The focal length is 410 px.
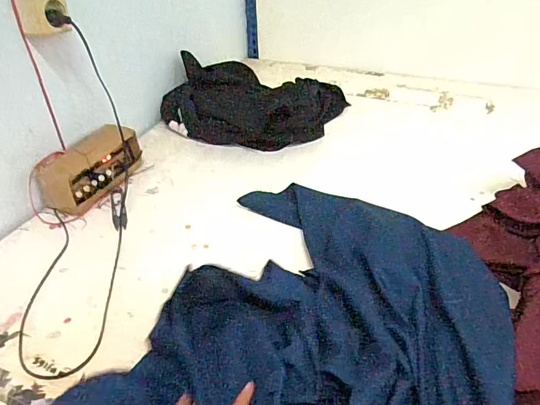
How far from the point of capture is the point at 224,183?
758 millimetres

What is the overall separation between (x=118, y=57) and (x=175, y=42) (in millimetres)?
162

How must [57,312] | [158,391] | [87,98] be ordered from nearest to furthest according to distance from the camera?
[158,391], [57,312], [87,98]

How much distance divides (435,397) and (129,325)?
36.0 centimetres

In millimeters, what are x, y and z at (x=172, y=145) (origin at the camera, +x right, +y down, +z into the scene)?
(-205, -119, 856)

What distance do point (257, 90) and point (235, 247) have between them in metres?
0.457

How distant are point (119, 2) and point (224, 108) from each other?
0.959 ft

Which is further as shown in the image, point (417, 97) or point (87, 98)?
point (417, 97)

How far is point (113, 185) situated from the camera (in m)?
0.733

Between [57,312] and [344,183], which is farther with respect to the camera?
[344,183]

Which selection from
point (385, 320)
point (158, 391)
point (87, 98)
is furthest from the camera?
point (87, 98)

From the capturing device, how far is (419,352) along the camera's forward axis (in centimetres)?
44.8

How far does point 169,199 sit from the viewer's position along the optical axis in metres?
0.716

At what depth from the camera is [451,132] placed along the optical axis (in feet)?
2.964

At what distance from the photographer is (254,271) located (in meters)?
0.575

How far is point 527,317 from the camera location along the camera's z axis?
1.475 feet

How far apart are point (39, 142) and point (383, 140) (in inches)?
26.02

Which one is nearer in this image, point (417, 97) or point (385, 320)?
point (385, 320)

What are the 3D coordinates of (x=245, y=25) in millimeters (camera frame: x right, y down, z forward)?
(-73, -526, 1209)

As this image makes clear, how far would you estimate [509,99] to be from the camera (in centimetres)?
99.7

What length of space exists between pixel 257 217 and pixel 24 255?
356mm

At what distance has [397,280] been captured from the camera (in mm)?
529

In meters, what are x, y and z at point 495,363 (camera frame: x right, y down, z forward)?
(0.231, 0.164, 0.415)
